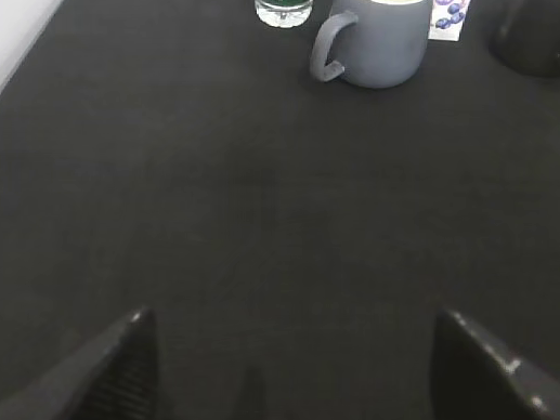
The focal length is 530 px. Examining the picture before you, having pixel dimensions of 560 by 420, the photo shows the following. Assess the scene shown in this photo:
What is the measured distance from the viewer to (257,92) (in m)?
0.46

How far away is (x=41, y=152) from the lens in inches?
15.60

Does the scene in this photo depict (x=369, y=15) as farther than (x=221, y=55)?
No

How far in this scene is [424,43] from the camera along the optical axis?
1.524 feet

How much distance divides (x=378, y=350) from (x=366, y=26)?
0.26m

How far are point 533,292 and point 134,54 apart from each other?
1.248 feet

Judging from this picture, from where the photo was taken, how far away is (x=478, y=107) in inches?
18.10

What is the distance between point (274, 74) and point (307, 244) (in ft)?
0.63

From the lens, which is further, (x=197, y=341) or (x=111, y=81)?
(x=111, y=81)

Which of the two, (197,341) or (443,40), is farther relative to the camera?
(443,40)

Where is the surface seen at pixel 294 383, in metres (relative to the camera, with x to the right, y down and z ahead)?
(0.008, 0.094, 0.289)

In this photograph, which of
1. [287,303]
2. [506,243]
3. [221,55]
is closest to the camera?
[287,303]

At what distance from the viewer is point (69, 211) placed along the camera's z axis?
360 millimetres

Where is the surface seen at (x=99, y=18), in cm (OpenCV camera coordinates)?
(-17.7, -18.7, 52.2)

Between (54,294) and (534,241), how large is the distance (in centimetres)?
31.0

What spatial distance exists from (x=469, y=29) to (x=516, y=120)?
0.15 metres

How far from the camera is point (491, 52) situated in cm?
52.2

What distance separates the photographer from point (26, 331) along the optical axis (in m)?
0.30

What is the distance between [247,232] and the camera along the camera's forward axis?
35.5 cm

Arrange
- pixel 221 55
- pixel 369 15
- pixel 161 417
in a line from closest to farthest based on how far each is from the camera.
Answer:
pixel 161 417 → pixel 369 15 → pixel 221 55

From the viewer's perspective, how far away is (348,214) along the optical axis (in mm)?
370

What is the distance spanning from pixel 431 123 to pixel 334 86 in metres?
0.09

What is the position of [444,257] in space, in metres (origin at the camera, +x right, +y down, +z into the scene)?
(0.108, 0.031, 0.350)
